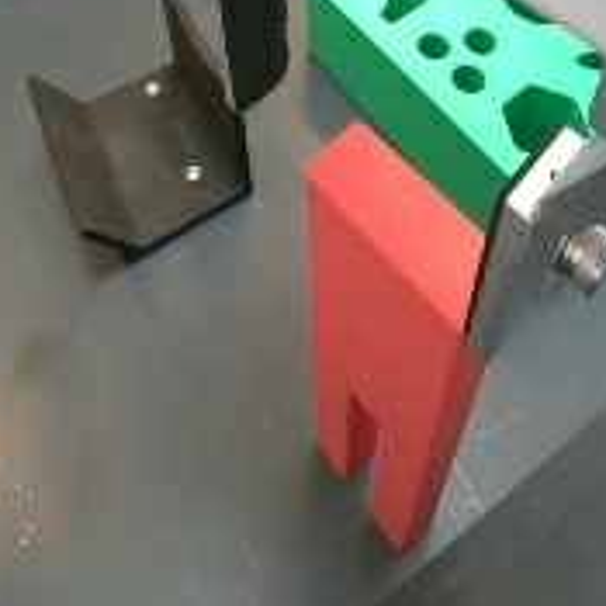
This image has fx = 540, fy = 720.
[request] which one is more distant the spot at (406, 306) or the spot at (555, 46)
[reply] The spot at (555, 46).
[request] which one is more distant the spot at (431, 306) or the spot at (22, 434)
[reply] The spot at (22, 434).
[request] which one is more distant the spot at (361, 150) or the spot at (15, 600)
[reply] The spot at (15, 600).
